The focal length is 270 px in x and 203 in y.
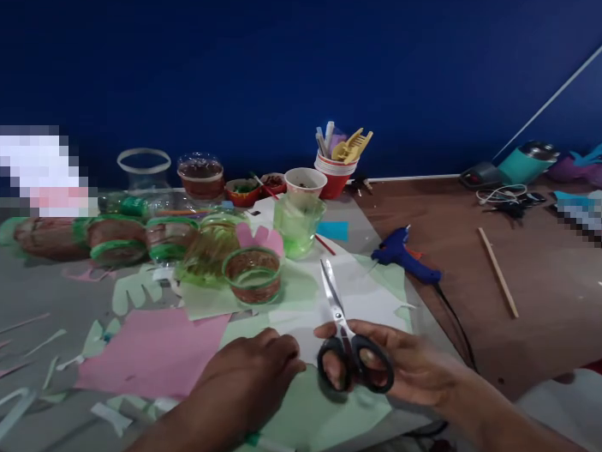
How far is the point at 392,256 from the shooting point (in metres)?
0.42

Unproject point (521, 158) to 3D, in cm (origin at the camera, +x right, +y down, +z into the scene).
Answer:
(50.8, -20.7, 57.7)

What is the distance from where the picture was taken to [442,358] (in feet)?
0.77

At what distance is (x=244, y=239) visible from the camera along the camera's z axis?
31.5 cm

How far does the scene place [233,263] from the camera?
337mm

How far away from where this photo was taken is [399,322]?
0.35 metres

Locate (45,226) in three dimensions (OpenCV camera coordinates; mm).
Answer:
(-312, -1, 362)

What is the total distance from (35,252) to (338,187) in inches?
17.74

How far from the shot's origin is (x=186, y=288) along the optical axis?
35.5 cm

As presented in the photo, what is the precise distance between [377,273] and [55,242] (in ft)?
1.40

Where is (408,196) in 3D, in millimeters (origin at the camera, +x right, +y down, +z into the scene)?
(234, -84, 572)

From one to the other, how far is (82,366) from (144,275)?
0.428 feet

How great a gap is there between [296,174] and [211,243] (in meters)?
0.23

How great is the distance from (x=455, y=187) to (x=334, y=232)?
0.37m

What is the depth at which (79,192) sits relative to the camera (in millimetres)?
414

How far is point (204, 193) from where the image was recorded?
0.46 metres

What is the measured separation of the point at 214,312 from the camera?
0.34 meters

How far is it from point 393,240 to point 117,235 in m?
0.40

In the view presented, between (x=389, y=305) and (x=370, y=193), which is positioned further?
(x=370, y=193)
